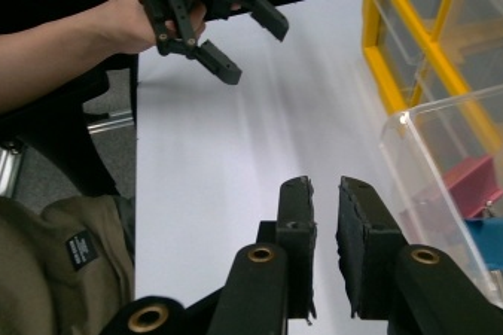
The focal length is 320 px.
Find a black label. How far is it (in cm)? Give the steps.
Pixel: (82, 252)
Edge pixels: (70, 254), (92, 246)
Size in pixels = √((92 − 70)² + (254 − 246)²) = 23 px
Actual size ≈ 2.8 cm
Distance from the camera = focal length × actual size / size in pixels = 320 × 2.8 / 23 = 39.0 cm
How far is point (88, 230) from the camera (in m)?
0.419
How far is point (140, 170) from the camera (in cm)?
38.2
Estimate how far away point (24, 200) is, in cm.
113.1
